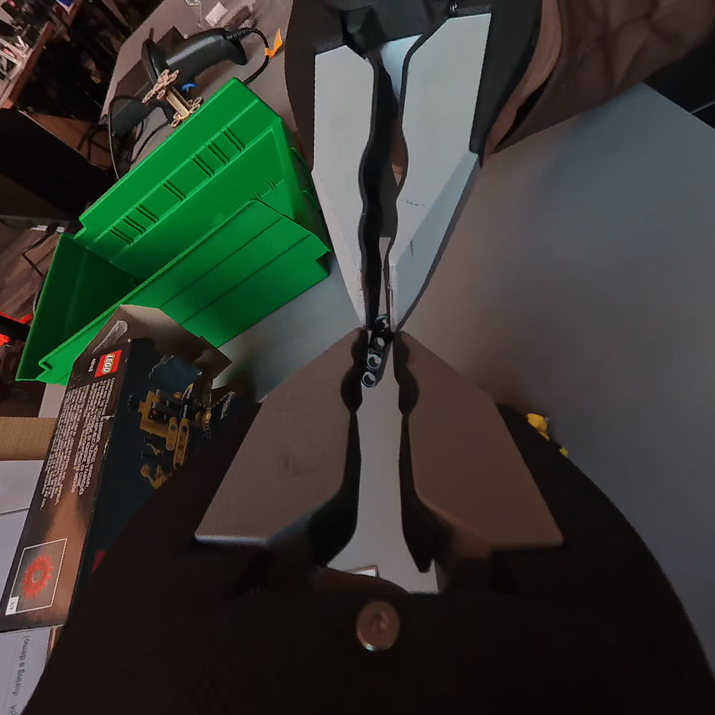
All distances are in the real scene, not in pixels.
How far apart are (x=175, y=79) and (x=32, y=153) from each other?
0.462m

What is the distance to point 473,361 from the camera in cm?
23.7

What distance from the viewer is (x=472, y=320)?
0.819 feet

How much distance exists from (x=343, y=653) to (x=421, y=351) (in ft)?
0.274

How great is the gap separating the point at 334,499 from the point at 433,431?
2.8cm

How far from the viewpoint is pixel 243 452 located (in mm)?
82

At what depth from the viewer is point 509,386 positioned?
0.715ft

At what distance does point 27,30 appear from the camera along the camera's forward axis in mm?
2781

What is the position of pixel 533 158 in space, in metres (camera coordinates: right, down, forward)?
(0.136, -0.151, 0.278)

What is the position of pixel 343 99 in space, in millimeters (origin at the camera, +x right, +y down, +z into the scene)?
(-4, -94, 138)

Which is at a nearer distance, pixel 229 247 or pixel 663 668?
pixel 663 668

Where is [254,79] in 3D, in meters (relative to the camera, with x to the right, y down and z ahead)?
(-0.148, -0.407, 0.568)

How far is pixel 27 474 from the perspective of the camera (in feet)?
0.843

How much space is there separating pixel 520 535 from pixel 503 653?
2.1 centimetres

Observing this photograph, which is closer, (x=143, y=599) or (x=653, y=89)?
(x=143, y=599)

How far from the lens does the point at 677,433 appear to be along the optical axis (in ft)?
0.546

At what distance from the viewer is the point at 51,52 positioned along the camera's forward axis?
2982 millimetres

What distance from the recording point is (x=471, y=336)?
24.5 cm

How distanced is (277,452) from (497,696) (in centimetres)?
5.6

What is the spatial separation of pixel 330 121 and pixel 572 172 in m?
0.204
